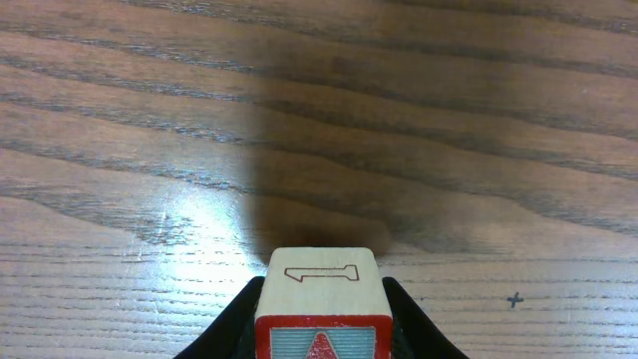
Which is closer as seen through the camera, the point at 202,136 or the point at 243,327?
the point at 243,327

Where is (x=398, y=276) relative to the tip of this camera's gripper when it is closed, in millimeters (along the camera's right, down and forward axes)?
(27, -1, 14)

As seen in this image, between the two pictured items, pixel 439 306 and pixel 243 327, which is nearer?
pixel 243 327

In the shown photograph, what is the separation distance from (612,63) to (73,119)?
159 mm

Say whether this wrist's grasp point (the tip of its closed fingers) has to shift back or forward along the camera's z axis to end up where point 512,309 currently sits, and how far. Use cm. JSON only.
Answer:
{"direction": "forward", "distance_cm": 1.9}

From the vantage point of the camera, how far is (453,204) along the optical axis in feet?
0.341

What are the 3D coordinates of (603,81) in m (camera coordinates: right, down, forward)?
(0.085, -0.030, 0.096)

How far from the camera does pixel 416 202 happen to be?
103 mm

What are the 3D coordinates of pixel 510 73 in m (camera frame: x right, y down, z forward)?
(0.056, -0.031, 0.094)

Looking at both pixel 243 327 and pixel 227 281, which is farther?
pixel 227 281

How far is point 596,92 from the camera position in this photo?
97mm

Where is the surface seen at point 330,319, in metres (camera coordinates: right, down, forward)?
(0.002, 0.030, 0.070)

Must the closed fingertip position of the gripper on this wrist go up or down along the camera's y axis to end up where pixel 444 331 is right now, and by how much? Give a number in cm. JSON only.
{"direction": "down", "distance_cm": 2.1}

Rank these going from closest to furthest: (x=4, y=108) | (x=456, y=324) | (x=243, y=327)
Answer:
(x=243, y=327), (x=4, y=108), (x=456, y=324)

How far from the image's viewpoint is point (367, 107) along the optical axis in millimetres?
95

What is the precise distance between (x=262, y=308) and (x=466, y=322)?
0.266 ft

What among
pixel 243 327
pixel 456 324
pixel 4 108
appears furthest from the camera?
pixel 456 324

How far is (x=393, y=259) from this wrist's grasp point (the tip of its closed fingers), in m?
0.029

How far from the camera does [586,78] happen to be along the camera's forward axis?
96 millimetres

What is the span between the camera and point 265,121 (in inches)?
3.75

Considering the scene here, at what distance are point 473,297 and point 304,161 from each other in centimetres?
7.6

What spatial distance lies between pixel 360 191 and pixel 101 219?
0.268ft

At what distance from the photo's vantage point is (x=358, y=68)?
0.304 ft

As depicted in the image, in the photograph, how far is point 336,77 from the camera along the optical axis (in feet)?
0.305

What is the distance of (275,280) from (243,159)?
3.8cm

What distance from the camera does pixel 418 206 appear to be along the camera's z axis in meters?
0.103

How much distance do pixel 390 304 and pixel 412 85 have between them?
0.061 meters
